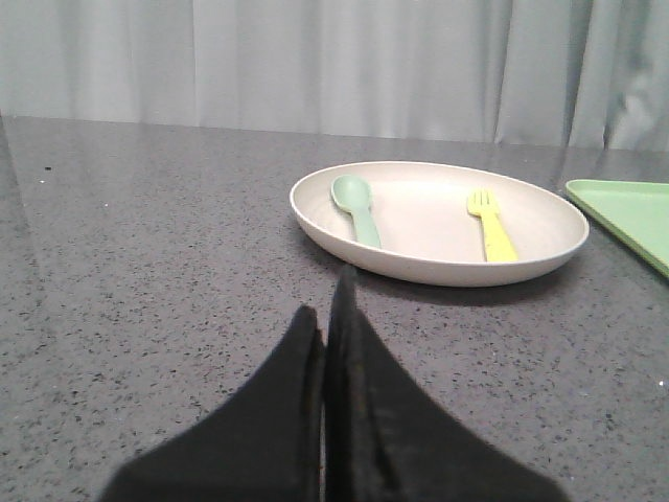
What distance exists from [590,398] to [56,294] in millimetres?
294

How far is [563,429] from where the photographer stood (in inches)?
8.77

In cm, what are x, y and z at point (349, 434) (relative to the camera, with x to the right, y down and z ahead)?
(0.2, 3.2, 8.1)

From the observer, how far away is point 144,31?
703 mm

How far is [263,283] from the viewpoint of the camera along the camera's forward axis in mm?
328

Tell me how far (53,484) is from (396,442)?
17.2 centimetres

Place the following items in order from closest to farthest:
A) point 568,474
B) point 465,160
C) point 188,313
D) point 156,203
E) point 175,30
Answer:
1. point 568,474
2. point 188,313
3. point 156,203
4. point 465,160
5. point 175,30

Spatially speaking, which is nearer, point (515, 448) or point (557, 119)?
point (515, 448)

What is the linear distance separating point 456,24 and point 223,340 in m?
0.583

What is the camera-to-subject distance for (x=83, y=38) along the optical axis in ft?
2.325

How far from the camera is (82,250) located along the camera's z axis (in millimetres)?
362

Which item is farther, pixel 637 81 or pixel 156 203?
pixel 637 81

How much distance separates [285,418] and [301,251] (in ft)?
1.002

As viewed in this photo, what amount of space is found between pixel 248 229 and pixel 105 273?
0.115 metres

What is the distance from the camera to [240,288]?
1.059 feet

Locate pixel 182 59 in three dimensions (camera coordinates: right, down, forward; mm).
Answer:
(-213, -234, 716)

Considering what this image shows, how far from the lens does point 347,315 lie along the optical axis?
113 millimetres

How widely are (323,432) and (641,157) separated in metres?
0.752

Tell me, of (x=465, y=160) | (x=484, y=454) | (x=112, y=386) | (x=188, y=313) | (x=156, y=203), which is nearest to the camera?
(x=484, y=454)

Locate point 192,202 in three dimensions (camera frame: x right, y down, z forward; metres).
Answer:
(-0.128, -0.023, 0.462)

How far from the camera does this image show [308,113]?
2.442 ft

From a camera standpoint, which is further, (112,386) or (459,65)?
(459,65)

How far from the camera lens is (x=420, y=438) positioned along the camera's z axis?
6.9 centimetres
